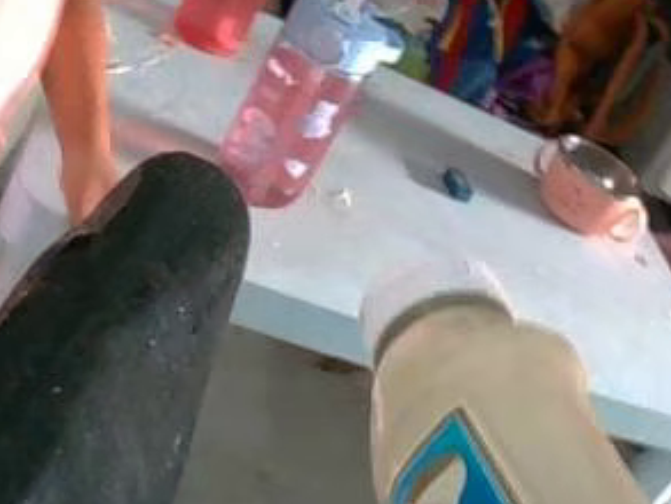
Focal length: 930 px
Q1. Of the surface at <596, 191> and the surface at <211, 312>, which lies nearer to the camera?
1: the surface at <211, 312>
2: the surface at <596, 191>
A1. 1

Q2. How far is the surface at <401, 129> from where the picture was taken?
1: 1.528 m
2: 1.042 m
3: 2.239 m
A2. 2

Q3. Please report the distance between the lens and the surface at <154, 184>.
1: 0.023 m
2: 0.046 m
3: 0.093 m
4: 0.188 m
A3. 3

Q4. what depth is the surface at <115, 292> at
1: 0.007 m
2: 0.016 m
3: 0.077 m
4: 0.035 m
A4. 3

Q5. Checking: how far is the surface at <216, 315> from my camera right now?
1: 0.053 m
2: 0.092 m
A5. 2

Q6. Estimate the distance from the camera to the surface at <145, 420>.
1: 0.118 m
2: 0.076 m
A6. 2

